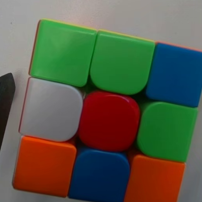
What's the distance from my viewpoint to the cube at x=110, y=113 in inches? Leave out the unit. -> 3.2
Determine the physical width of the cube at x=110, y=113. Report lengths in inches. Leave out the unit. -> 0.7
